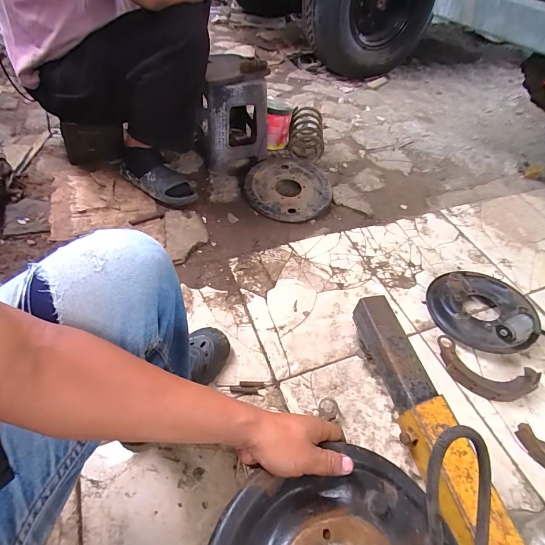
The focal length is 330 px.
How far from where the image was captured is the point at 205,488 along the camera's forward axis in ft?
2.004

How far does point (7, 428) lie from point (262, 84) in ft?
3.423

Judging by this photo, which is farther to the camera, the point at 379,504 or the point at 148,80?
the point at 148,80

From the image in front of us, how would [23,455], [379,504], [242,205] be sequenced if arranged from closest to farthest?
[23,455], [379,504], [242,205]

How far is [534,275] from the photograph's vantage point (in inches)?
40.66

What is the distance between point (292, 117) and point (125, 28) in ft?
2.253

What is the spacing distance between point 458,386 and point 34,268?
85.2 centimetres

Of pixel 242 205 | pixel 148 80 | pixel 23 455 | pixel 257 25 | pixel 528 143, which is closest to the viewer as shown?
pixel 23 455

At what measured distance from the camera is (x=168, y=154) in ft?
4.056

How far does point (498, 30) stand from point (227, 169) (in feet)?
3.023

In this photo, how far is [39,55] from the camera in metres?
0.826

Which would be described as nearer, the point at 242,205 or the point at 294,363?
the point at 294,363

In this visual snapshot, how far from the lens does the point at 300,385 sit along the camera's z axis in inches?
29.83

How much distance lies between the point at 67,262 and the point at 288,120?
1151mm

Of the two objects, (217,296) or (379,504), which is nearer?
(379,504)

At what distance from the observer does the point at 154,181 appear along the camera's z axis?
1054mm

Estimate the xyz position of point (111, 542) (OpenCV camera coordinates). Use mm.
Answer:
(-265, 445, 551)

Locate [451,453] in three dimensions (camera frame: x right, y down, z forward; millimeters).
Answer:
(286, 289, 533)

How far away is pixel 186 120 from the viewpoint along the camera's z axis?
856 millimetres

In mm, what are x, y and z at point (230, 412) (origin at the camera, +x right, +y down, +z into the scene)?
(-42, 139, 332)

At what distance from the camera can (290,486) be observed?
1.197 feet

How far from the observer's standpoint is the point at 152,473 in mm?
618

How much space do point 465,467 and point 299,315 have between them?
46.2 centimetres
